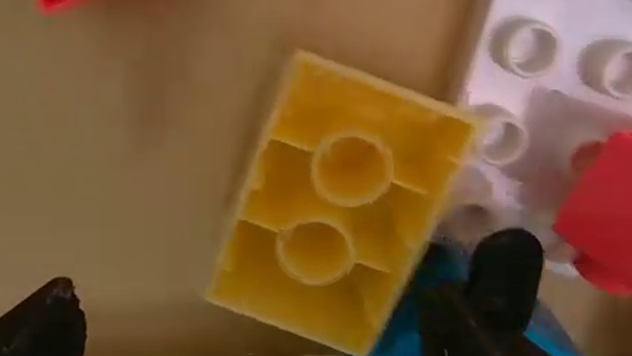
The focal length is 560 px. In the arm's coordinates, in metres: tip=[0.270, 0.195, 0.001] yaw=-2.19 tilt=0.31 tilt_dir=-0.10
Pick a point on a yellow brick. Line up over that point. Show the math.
Yellow brick: at (350, 170)
Spot straight below the gripper: (255, 290)
Offset right in the picture ≈ 0.017 m
Offset up in the picture ≈ 0.023 m
Picture right, in the arm's axes = (cos(yaw), sin(yaw)) = (cos(-2.19), sin(-2.19)) = (-0.580, -0.814)
Picture up, in the arm's axes = (-sin(yaw), cos(yaw)) = (0.814, -0.580)
Move = offset right × picture right + offset up × picture up = 0.017 × (-0.580, -0.814) + 0.023 × (0.814, -0.580) = (0.009, -0.027) m
Goal = tip + move = (0.270, 0.195) + (0.009, -0.027) = (0.279, 0.168) m
Length of the move = √(0.009² + (-0.027)²) = 0.028 m
Lined up before moving (within 0.02 m)? 0.028 ≥ 0.02, so no
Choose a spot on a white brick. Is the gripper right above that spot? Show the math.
White brick: at (560, 19)
Spot straight below the gripper: (255, 290)
Offset right in the picture ≈ 0.052 m
Offset up in the picture ≈ 0.049 m
Picture right, in the arm's axes = (cos(yaw), sin(yaw)) = (cos(-2.19), sin(-2.19)) = (-0.580, -0.814)
Picture up, in the arm's axes = (-sin(yaw), cos(yaw)) = (0.814, -0.580)
Move = offset right × picture right + offset up × picture up = 0.052 × (-0.580, -0.814) + 0.049 × (0.814, -0.580) = (0.010, -0.071) m
Goal = tip + move = (0.270, 0.195) + (0.010, -0.071) = (0.280, 0.124) m
Length of the move = √(0.010² + (-0.071)²) = 0.072 m
Lined up (within 0.02 m)? 0.072 ≥ 0.02, so no
